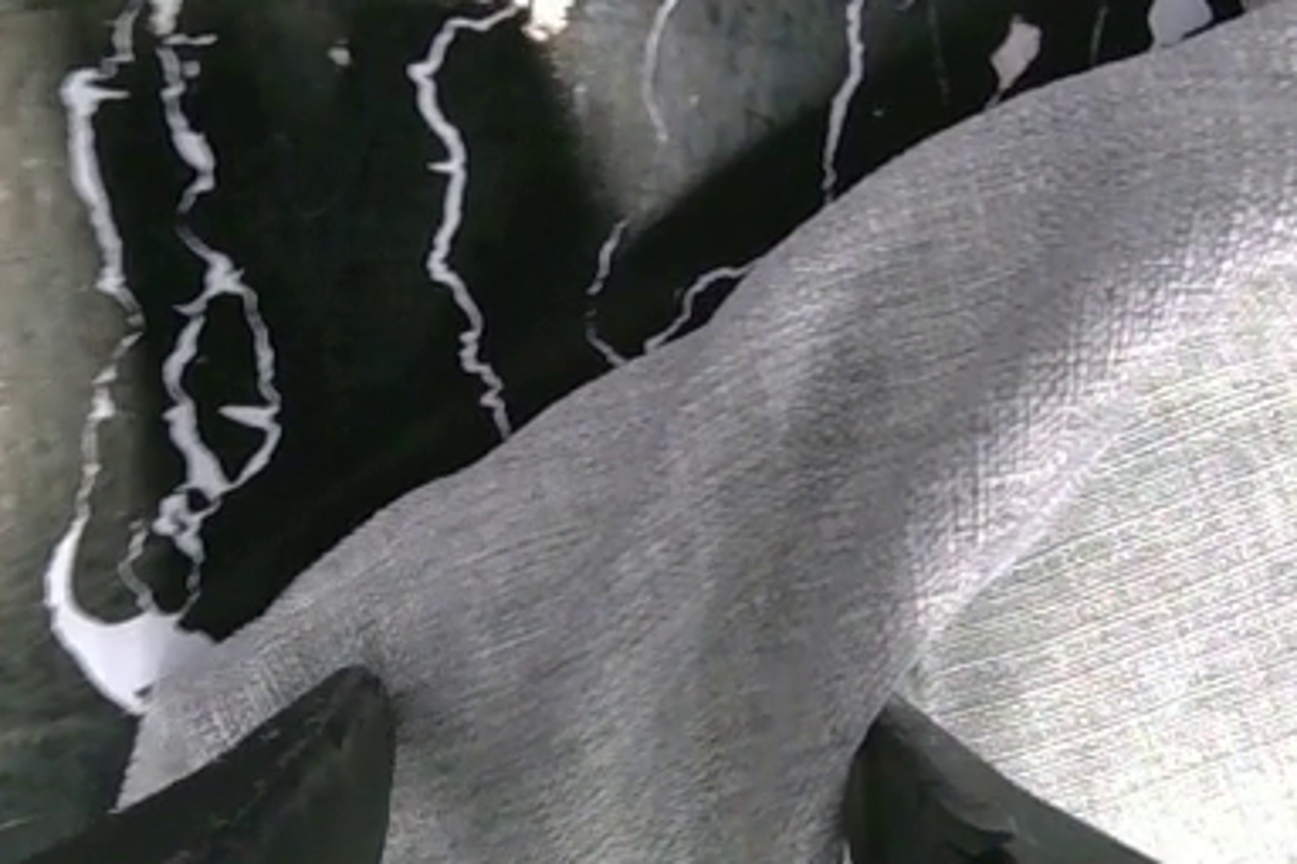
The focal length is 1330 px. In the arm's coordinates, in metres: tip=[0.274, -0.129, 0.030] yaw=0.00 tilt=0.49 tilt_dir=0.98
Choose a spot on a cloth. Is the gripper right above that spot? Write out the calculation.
Cloth: at (1224, 425)
Spot straight below the gripper: (621, 691)
Error right in the image ≈ 0.076 m
Error up in the image ≈ 0.024 m
Image right, in the arm's axes = (cos(yaw), sin(yaw)) = (cos(0.00), sin(0.00)) = (1.000, 0.000)
Image up, in the arm's axes = (-sin(yaw), cos(yaw)) = (0.000, 1.000)
Move = error right × image right + error up × image up = 0.076 × (1.000, 0.000) + 0.024 × (0.000, 1.000) = (0.076, 0.024) m
New position = tip + move = (0.274, -0.129) + (0.076, 0.024) = (0.350, -0.105) m
Distance to move = √(0.076² + 0.024²) = 0.080 m
Lined up (within 0.02 m)? 0.080 ≥ 0.02, so no
